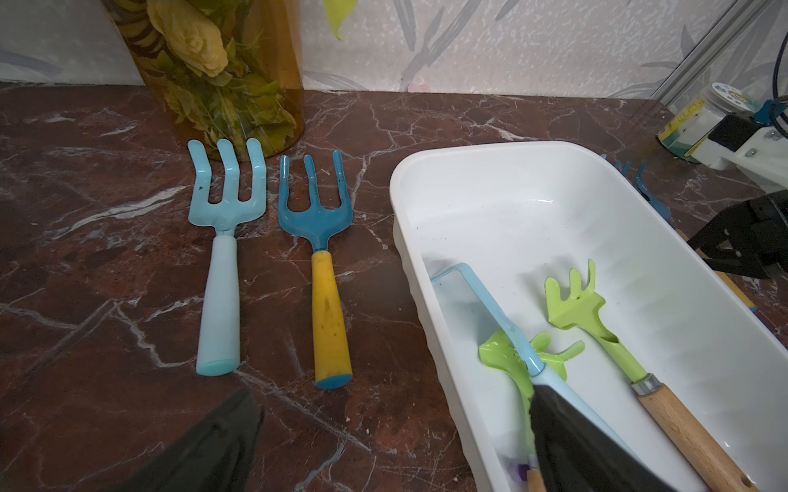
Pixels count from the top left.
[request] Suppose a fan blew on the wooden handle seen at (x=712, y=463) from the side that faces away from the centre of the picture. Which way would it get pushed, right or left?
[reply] left
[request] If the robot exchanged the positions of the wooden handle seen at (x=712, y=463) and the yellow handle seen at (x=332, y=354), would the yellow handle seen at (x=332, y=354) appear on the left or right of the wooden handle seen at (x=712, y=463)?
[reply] right
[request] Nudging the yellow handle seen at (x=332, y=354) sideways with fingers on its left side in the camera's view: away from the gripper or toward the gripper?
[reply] toward the gripper
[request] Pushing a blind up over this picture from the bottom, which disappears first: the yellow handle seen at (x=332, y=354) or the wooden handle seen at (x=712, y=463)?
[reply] the wooden handle
